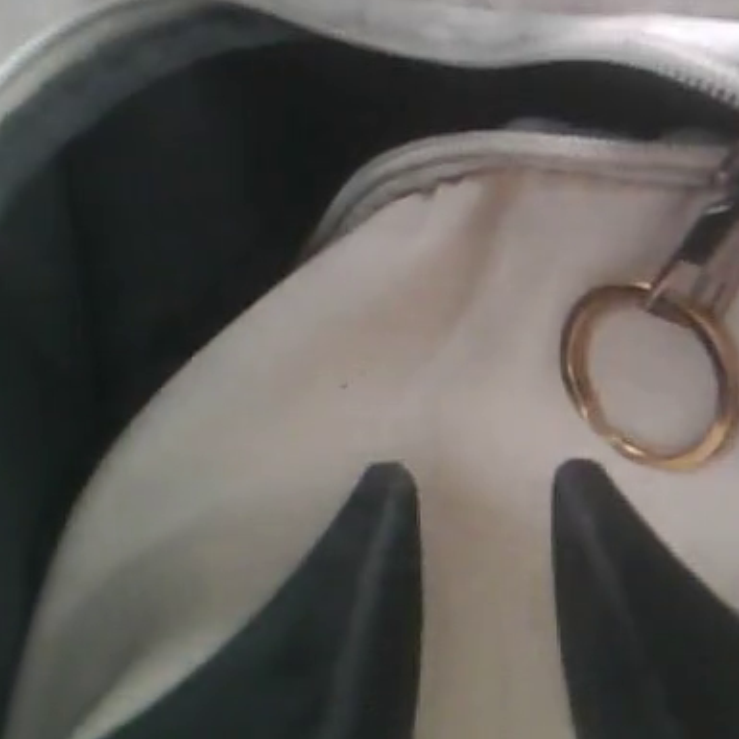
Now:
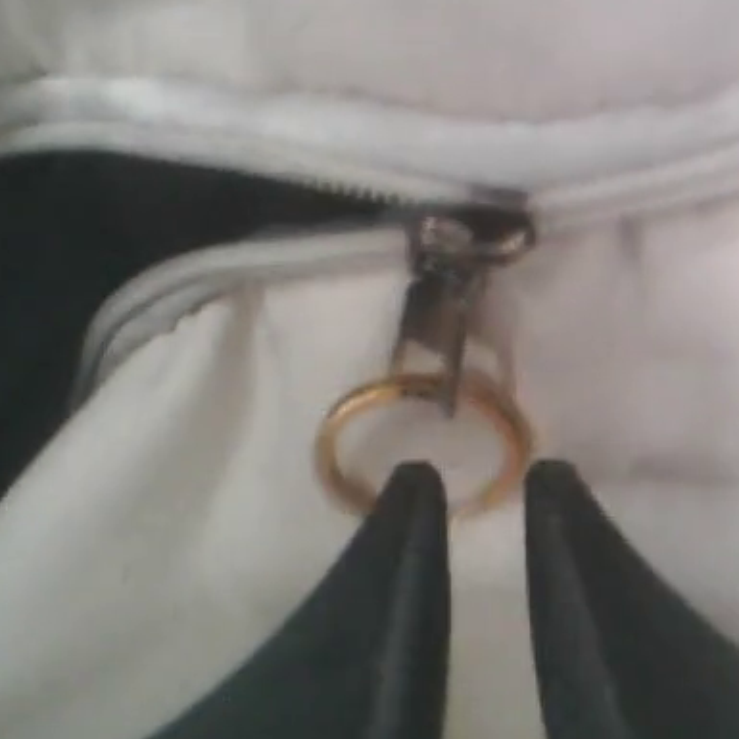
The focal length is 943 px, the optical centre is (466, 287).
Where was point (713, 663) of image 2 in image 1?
on the gripper
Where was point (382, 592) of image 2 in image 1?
on the gripper
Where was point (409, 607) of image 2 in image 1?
on the gripper
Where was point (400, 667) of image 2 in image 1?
on the gripper
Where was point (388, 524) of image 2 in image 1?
on the gripper
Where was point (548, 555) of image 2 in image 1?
on the gripper
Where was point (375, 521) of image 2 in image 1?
on the gripper
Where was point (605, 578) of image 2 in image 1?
on the gripper
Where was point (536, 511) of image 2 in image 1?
on the gripper
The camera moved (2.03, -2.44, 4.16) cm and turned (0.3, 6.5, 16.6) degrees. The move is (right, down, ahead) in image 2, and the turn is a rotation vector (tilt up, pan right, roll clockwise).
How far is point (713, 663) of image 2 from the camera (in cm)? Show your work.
Match in image 1: it moves with the camera, so can't triangulate
Estimated depth ≈ 7.4 cm
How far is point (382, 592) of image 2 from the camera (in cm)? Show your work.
Match in image 1: it moves with the camera, so can't triangulate
Estimated depth ≈ 8.7 cm
